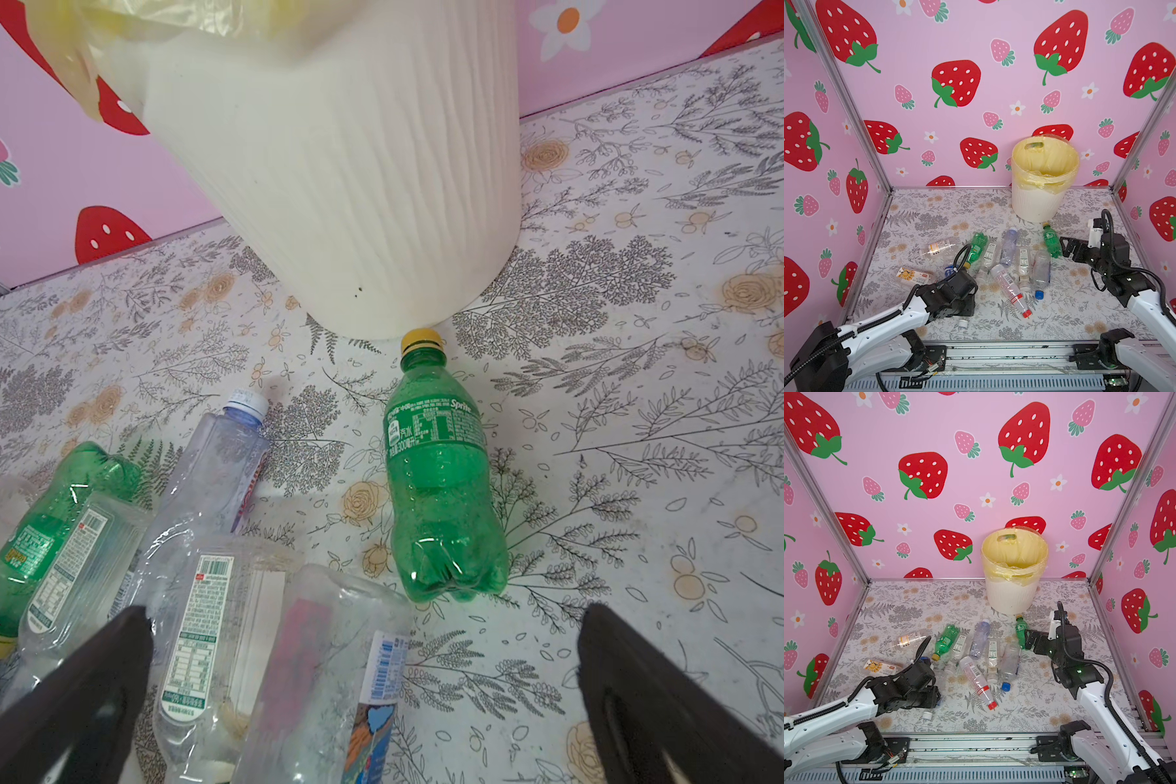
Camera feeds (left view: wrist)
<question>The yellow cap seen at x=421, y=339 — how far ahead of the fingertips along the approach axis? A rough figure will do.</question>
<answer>Roughly 0.22 m ahead of the tips.</answer>
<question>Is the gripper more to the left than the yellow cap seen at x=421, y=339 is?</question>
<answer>Yes.</answer>
